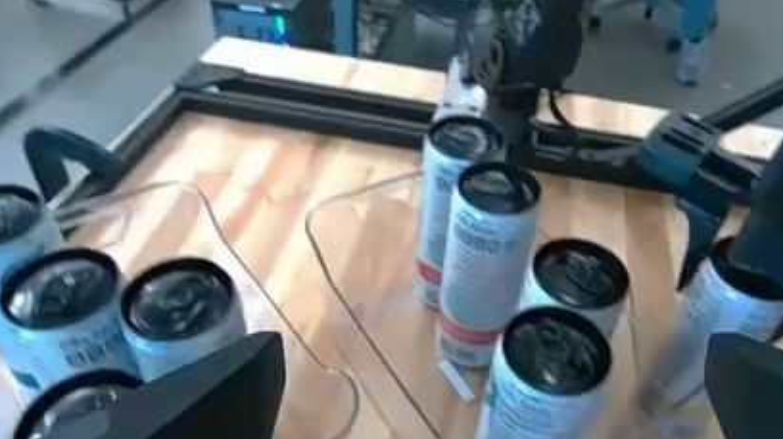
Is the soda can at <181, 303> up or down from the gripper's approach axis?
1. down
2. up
1
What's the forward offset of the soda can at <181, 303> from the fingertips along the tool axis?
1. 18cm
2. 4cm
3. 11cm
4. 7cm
1
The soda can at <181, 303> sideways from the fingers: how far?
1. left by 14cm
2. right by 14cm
1
